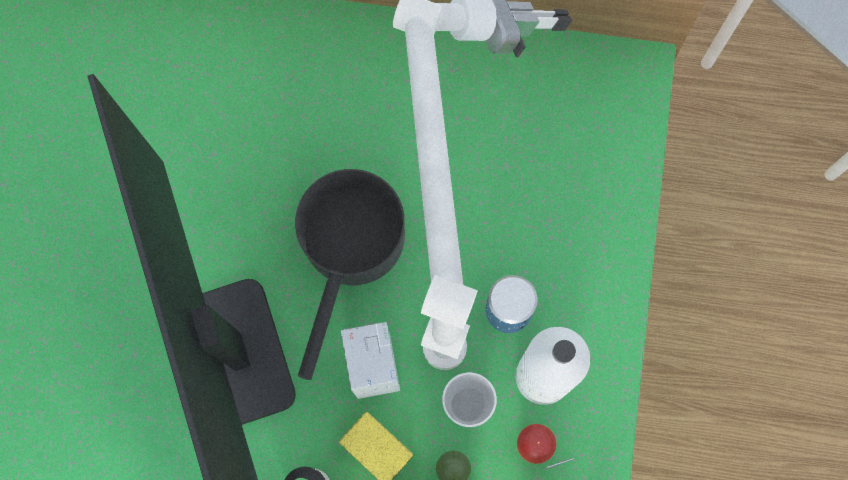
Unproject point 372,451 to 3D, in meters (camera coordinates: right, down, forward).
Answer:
(-0.079, 0.323, 1.770)

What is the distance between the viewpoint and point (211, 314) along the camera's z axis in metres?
1.578

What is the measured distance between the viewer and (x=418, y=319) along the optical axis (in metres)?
1.852

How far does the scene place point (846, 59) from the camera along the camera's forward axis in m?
2.214

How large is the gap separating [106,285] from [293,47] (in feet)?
1.644

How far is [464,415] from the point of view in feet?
5.949

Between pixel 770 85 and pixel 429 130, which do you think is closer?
pixel 429 130

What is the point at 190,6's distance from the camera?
1977 millimetres

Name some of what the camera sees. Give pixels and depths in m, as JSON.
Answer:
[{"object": "sponge", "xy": [376, 448], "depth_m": 1.771}, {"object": "ball", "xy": [453, 466], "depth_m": 1.747}]

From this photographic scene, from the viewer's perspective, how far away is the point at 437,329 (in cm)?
157.3

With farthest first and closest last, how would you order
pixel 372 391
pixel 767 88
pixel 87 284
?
pixel 767 88, pixel 87 284, pixel 372 391

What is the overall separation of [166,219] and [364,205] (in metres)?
0.367

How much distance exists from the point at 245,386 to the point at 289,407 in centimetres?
7.7

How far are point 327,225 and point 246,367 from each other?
0.860 feet

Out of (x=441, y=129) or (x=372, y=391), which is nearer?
(x=441, y=129)

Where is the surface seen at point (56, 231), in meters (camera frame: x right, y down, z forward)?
(-0.599, -0.014, 1.891)

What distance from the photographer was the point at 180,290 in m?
1.557

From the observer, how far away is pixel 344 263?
6.134 feet
